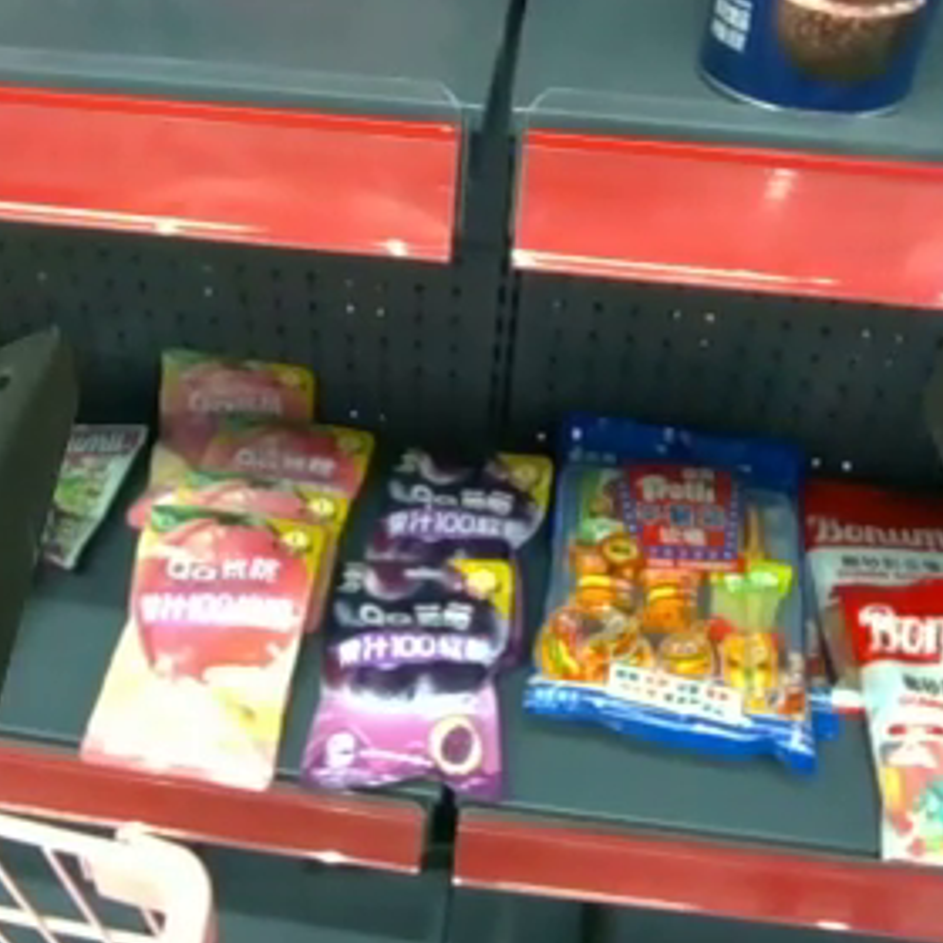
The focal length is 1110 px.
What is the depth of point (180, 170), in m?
0.334
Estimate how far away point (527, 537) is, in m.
0.702
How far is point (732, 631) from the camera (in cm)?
64.2
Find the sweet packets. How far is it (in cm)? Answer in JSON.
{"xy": [429, 624], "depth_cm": 65.9}
